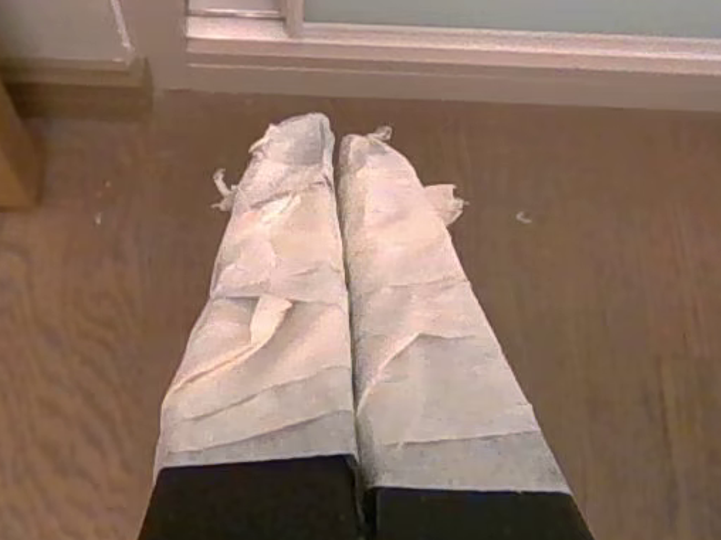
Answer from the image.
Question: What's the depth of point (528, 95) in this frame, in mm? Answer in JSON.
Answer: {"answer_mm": 850}

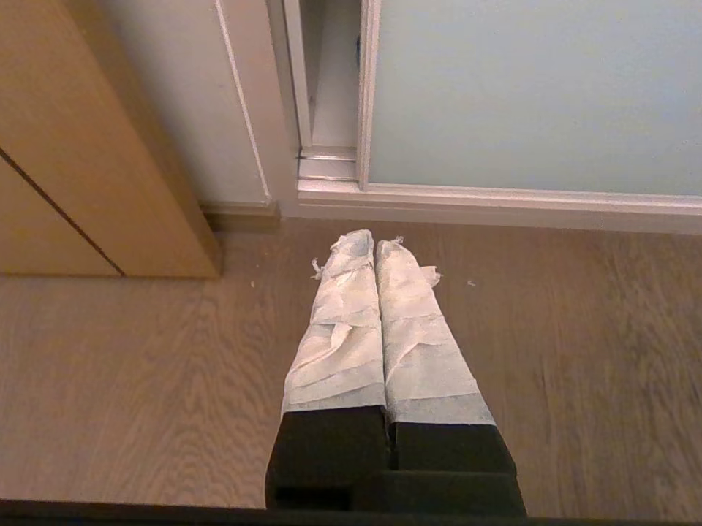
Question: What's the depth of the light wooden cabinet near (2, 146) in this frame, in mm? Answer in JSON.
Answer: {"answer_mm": 469}

